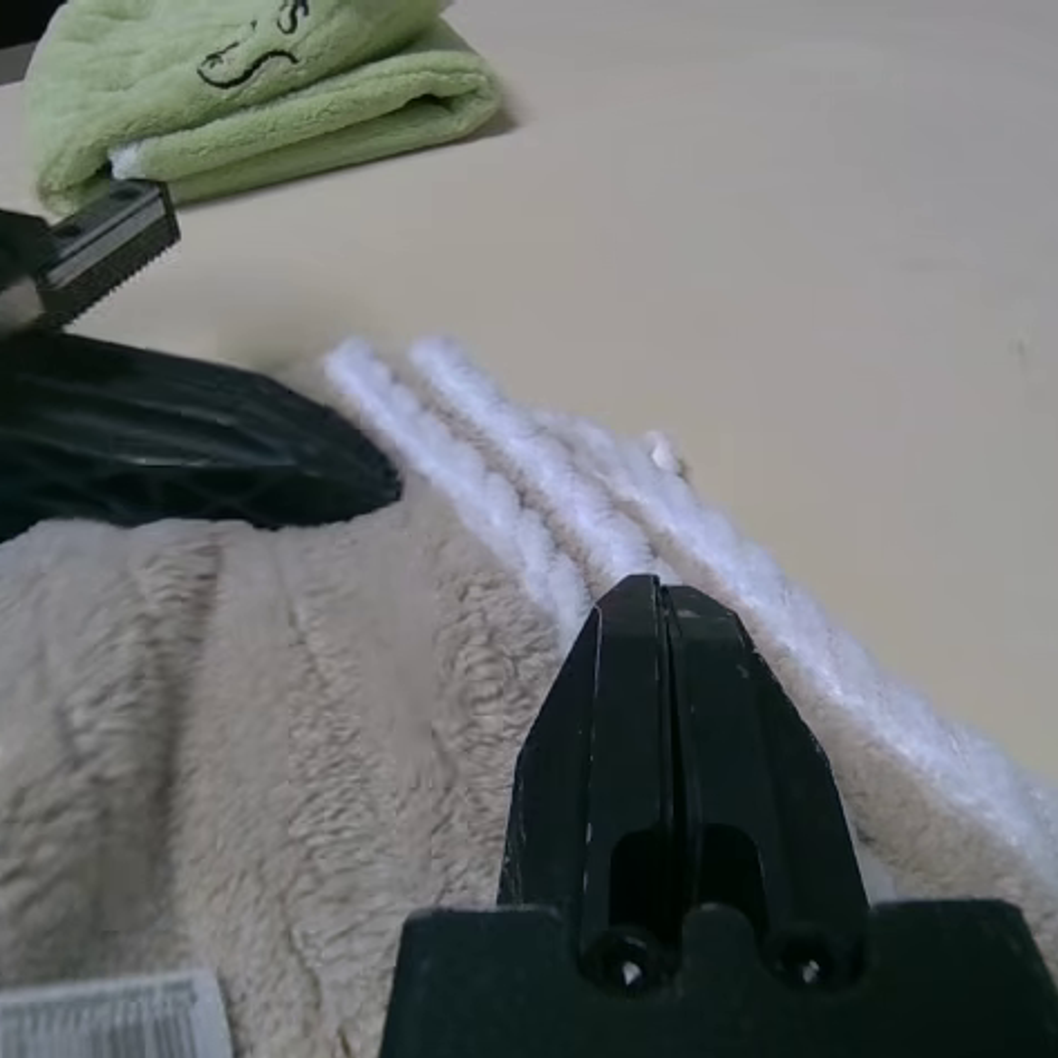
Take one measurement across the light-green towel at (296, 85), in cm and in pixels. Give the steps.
Physical size ≈ 17.0 cm
Opposite edges: (28, 109), (487, 69)
Size in pixels = √((487 − 28)² + (109 − 69)²) = 461 px
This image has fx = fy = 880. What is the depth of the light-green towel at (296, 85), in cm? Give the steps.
Distance = focal length × physical size / size in pixels = 880 × 17.0 / 461 = 32.5 cm
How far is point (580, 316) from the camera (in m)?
0.25
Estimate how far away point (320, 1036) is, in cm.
9.7
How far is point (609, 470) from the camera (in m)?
0.16
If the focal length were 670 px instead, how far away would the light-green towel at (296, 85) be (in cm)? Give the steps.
Distance = focal length × physical size / size in pixels = 670 × 17.0 / 461 = 24.7 cm
